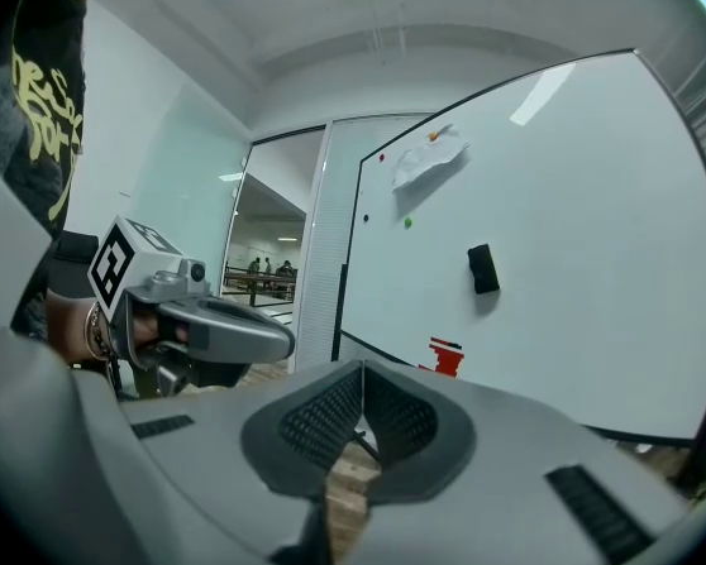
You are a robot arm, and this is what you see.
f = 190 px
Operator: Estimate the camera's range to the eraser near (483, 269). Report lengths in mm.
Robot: Roughly 349 mm
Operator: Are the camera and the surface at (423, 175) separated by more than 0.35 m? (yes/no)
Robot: Yes
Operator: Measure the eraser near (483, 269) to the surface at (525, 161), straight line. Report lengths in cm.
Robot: Roughly 26.6 cm
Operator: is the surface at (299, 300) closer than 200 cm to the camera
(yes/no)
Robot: Yes
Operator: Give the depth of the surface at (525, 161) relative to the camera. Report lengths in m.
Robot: Roughly 0.276 m
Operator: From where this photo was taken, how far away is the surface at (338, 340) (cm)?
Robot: Roughly 80.5 cm
